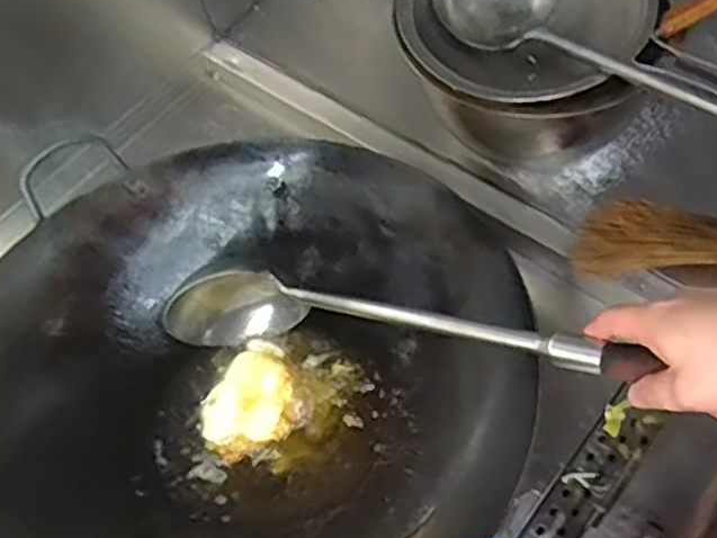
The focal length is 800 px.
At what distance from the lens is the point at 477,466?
1.919 ft

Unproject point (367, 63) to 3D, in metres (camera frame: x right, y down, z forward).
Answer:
(0.014, -0.263, 1.052)

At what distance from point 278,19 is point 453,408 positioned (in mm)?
638

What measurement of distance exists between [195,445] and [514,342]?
1.126 feet

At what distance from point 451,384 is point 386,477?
4.01 inches

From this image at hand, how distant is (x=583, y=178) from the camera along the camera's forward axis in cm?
87.3

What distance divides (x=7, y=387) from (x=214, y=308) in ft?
0.612

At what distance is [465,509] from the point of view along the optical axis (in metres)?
0.577

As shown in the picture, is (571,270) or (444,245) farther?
(571,270)

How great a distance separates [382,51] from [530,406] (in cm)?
62.0

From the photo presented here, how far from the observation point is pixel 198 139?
3.474ft

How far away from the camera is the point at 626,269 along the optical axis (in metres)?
0.796

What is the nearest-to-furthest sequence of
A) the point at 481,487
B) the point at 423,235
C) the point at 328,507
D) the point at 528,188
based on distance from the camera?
the point at 481,487 < the point at 328,507 < the point at 423,235 < the point at 528,188

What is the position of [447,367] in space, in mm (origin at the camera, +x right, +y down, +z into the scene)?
(83, 92, 737)

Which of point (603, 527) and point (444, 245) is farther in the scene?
point (444, 245)

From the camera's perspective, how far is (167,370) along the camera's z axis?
811 millimetres

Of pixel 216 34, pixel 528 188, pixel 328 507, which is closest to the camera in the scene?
pixel 328 507

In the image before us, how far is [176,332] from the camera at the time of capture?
0.785 m

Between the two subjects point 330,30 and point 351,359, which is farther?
point 330,30

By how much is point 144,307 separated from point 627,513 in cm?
49.5

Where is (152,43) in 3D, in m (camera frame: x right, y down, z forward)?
(-0.276, -0.306, 1.158)

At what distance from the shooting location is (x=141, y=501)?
2.385 feet

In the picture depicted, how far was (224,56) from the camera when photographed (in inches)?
42.56
